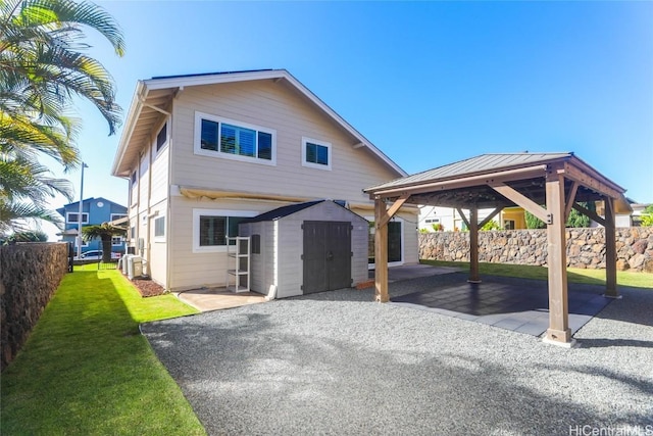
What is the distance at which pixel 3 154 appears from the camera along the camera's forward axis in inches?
226

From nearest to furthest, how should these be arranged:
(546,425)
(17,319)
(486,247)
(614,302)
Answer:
(546,425) < (17,319) < (614,302) < (486,247)

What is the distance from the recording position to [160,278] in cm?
951

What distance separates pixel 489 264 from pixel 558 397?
13.9m

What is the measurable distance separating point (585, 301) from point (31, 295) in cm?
1174

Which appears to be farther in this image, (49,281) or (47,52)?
(49,281)

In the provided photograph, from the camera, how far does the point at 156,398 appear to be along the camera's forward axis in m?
3.00

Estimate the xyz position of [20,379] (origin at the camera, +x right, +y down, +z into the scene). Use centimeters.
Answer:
(-362, 191, 350)

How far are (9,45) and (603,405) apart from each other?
29.1 feet

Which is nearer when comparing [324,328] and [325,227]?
[324,328]

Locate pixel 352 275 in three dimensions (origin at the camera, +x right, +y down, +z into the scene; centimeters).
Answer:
(82, 181, 933)

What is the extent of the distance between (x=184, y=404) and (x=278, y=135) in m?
9.32

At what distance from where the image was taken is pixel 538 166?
468cm

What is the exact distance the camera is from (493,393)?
306 centimetres

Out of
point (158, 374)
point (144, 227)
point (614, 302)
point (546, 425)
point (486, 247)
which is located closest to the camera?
point (546, 425)

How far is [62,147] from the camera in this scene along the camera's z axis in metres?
6.25

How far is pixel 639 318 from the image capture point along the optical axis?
5730mm

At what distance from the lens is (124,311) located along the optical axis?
6574mm

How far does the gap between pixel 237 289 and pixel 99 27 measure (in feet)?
21.0

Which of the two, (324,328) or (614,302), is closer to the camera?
(324,328)

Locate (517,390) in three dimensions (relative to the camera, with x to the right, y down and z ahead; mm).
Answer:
(2023, 1824, 3123)

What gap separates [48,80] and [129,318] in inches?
179

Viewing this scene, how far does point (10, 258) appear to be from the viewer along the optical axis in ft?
14.0
